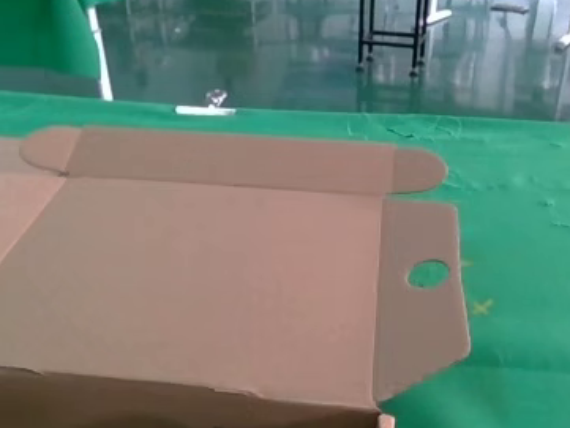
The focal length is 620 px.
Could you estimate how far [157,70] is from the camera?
10.515ft

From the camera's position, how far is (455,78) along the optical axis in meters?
2.91

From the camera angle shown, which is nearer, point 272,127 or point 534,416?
point 534,416

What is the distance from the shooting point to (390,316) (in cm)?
32.9

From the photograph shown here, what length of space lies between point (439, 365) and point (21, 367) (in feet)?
0.69

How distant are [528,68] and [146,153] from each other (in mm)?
2913

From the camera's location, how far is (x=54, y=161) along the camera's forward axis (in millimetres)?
470

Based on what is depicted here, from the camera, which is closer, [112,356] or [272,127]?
[112,356]

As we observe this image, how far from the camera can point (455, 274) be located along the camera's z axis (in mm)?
341

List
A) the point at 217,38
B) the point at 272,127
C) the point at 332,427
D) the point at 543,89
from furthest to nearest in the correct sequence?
the point at 217,38
the point at 543,89
the point at 272,127
the point at 332,427

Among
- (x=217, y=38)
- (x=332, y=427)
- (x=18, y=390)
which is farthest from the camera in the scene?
(x=217, y=38)

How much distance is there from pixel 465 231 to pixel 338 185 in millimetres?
146

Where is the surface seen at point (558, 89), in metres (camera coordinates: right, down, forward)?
(1.242, -0.568, 2.760)

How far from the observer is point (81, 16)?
6.512ft

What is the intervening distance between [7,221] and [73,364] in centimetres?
13.9

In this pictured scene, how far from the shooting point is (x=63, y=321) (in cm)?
34.3

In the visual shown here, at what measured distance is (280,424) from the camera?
0.978 feet

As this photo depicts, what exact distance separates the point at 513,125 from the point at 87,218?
19.56 inches

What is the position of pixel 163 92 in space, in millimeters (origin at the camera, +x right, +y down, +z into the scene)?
(-558, -559, 2935)

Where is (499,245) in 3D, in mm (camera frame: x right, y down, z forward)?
(174, 26, 489)

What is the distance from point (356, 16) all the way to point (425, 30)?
976mm

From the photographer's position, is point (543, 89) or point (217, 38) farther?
point (217, 38)

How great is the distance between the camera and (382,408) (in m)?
0.34
